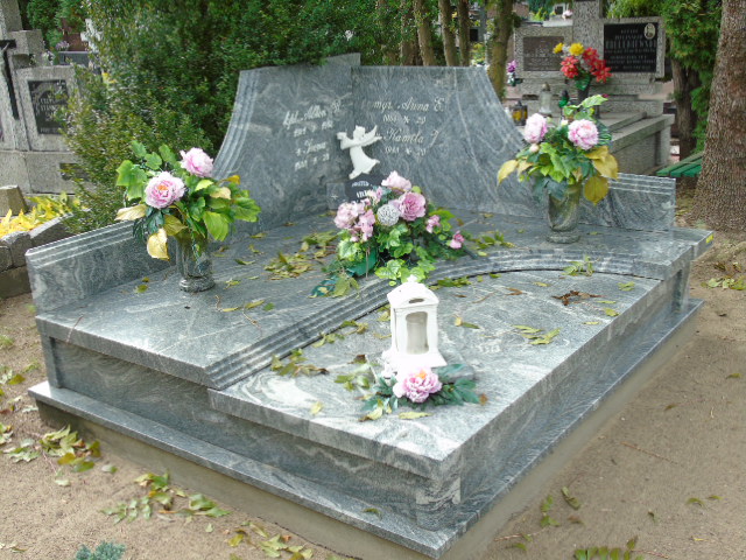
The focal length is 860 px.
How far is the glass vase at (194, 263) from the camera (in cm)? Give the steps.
Opposite edges: (187, 234), (196, 293)
True span ≈ 23.1 cm
Span in pixels = √((196 - 187)² + (293 - 234)²) = 60 px
Depth = focal length · true span / span in pixels = 860 · 23.1 / 60 = 331.1 cm
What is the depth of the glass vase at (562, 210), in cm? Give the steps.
Opposite edges: (563, 183), (561, 243)
True span ≈ 26.7 cm
Span in pixels = √((563 - 561)² + (243 - 183)²) = 60 px
Depth = focal length · true span / span in pixels = 860 · 26.7 / 60 = 382.7 cm
